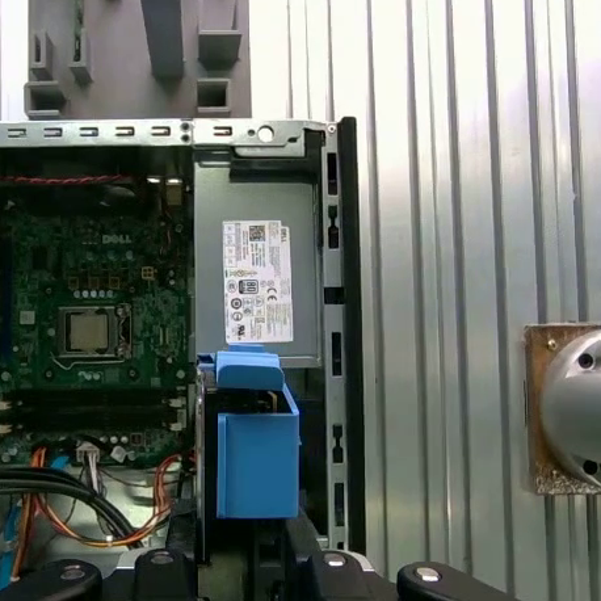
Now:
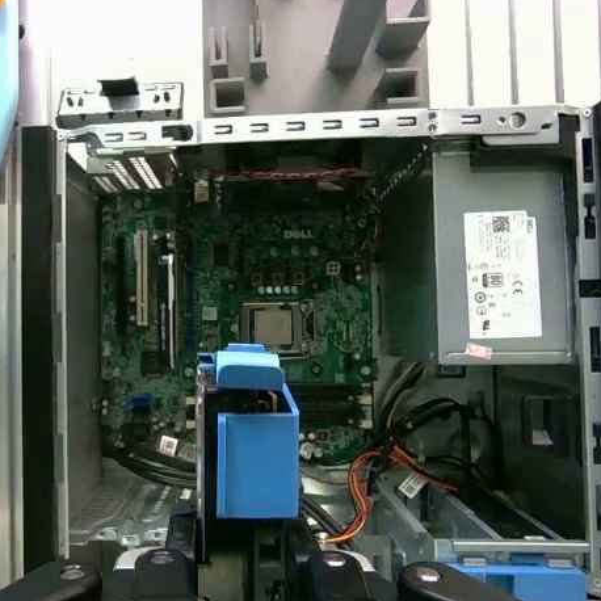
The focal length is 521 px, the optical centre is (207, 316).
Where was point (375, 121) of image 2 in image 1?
[131, 130]
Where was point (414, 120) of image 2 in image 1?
[168, 129]
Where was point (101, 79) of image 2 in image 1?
out of view
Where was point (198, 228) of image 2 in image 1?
[17, 232]
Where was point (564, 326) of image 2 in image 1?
[314, 331]
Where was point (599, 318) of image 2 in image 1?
[340, 324]
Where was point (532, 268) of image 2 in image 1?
[285, 275]
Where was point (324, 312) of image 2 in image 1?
[141, 317]
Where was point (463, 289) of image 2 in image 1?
[220, 295]
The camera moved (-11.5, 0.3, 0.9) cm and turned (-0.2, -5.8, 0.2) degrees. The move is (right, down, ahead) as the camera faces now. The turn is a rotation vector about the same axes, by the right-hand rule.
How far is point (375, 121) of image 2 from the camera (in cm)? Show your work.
Same point in image 1: (131, 130)
Lens distortion: small
With the camera's turn undone = (131, 130) rotated by (0.2, 5.8, -0.2) degrees = (184, 130)
Shift in x = 184 - 375 = -191 px
Pixels from centre = 184 - 207 = -23 px
Depth = (focal length · move right - pixels from centre · move ahead) / shift = (521 · (-11.5) - (-23) · 0.9) / (-191) = (-5991.5 - (-20.7)) / (-191) = -5970.8 / (-191) = 31.3 cm
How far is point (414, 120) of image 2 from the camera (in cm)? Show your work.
Same point in image 1: (168, 129)
Lens distortion: small
With the camera's turn undone = (168, 129) rotated by (0.2, 5.8, -0.2) degrees = (220, 127)
Shift in x = 220 - 414 = -194 px
Pixels from centre = 220 - 207 = 13 px
Depth = (focal length · move right - pixels from centre · move ahead) / shift = (521 · (-11.5) - 13 · 0.9) / (-194) = (-5991.5 - 11.7) / (-194) = -6003.2 / (-194) = 30.9 cm
